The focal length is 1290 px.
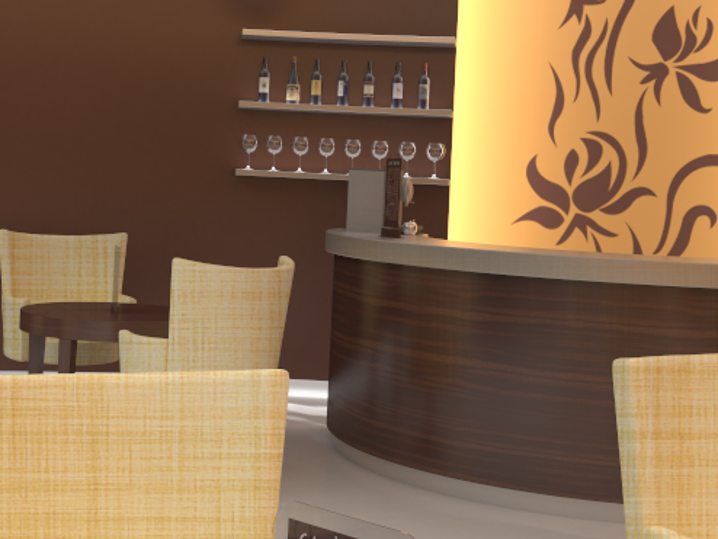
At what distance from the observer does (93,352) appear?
263 inches

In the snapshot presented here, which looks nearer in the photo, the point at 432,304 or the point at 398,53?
the point at 432,304

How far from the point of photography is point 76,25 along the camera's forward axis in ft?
25.7

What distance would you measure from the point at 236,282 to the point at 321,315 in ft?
9.71

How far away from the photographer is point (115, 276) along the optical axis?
6243 mm

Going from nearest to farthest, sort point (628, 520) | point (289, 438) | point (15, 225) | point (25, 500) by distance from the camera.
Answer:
point (25, 500)
point (628, 520)
point (289, 438)
point (15, 225)

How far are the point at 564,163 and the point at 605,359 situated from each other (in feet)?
11.2

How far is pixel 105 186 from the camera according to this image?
26.1ft

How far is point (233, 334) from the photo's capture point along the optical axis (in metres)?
5.33

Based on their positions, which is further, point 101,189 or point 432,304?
point 101,189

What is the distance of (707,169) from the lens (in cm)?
849

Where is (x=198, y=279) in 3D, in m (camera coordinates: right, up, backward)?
(-0.65, -0.04, -5.24)

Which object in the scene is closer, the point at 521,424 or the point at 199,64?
the point at 521,424

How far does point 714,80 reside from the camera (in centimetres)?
845

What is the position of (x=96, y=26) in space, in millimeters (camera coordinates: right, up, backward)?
(-1634, 1511, -7855)

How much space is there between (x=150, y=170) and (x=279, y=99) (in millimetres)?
937

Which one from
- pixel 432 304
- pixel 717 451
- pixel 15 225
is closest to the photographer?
pixel 717 451

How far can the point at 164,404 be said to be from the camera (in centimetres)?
236

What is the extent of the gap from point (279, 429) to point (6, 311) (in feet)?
15.4

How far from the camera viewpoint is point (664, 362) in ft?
10.2

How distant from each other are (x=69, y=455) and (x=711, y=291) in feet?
12.3

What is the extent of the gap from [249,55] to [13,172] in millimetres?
1648

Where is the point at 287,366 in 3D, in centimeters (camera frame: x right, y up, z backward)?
(-46, -61, -825)
